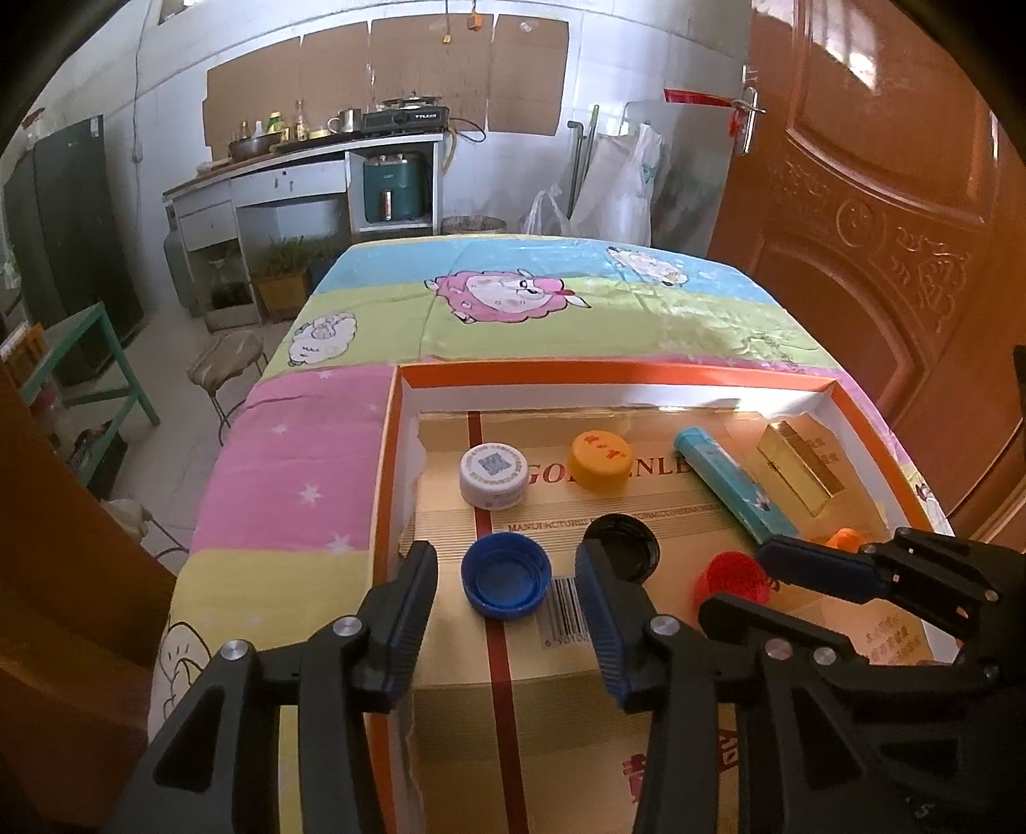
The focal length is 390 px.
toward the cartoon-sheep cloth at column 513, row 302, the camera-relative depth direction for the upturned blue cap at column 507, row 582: farther
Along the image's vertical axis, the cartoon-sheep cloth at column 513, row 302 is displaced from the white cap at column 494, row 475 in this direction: up.
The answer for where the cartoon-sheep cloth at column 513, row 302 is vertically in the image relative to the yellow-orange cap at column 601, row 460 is up.
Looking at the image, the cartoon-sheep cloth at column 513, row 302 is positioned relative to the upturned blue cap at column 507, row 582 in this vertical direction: up.
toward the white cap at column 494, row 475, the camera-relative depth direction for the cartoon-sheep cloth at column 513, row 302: closer
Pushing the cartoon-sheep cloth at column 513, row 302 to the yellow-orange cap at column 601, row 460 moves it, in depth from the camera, closer
